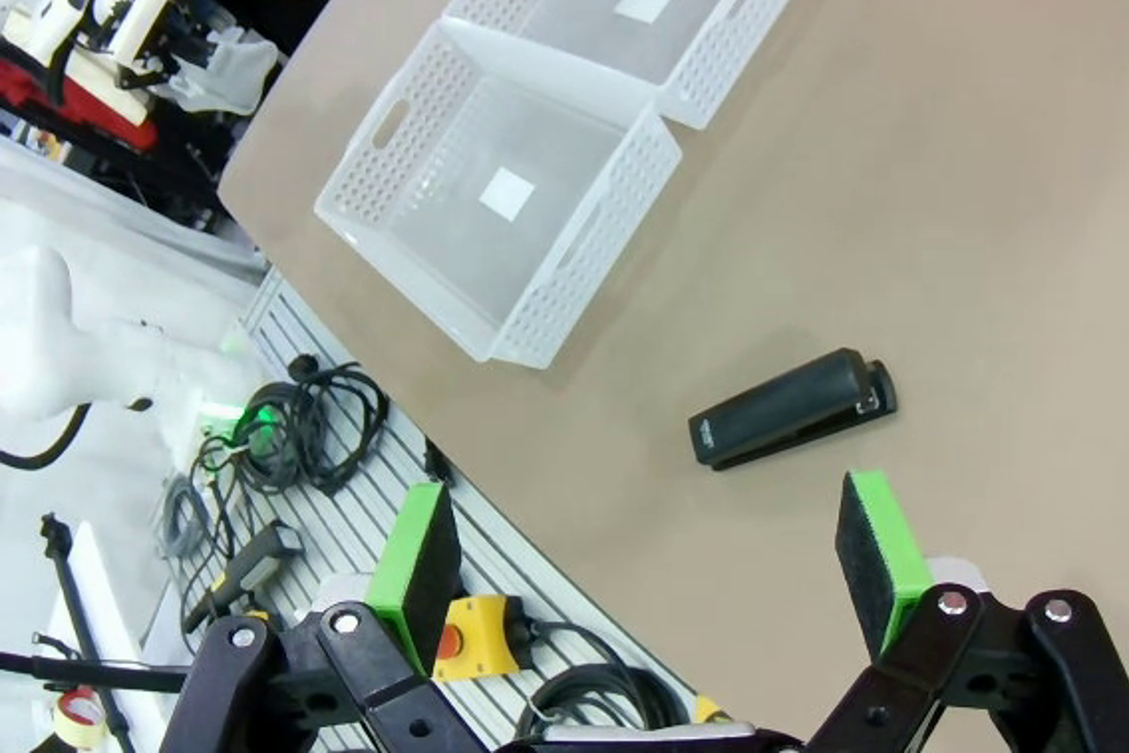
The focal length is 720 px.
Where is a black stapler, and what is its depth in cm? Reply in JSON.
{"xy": [794, 408], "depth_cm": 38.2}
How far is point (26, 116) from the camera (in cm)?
144.4
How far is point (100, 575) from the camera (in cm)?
87.3
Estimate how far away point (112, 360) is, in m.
0.71
